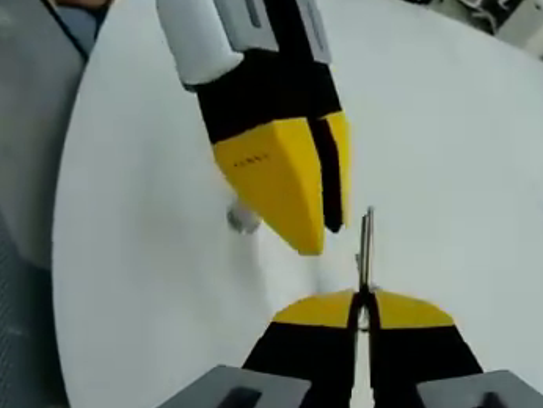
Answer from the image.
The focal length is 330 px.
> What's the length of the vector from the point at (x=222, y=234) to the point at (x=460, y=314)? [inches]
8.4 inches
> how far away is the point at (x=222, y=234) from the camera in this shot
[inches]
9.4 inches
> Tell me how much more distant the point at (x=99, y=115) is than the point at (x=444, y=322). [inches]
6.8 inches
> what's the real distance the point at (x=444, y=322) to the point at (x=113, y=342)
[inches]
7.6 inches
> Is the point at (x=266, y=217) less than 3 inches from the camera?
No
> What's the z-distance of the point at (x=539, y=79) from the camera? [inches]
24.2 inches
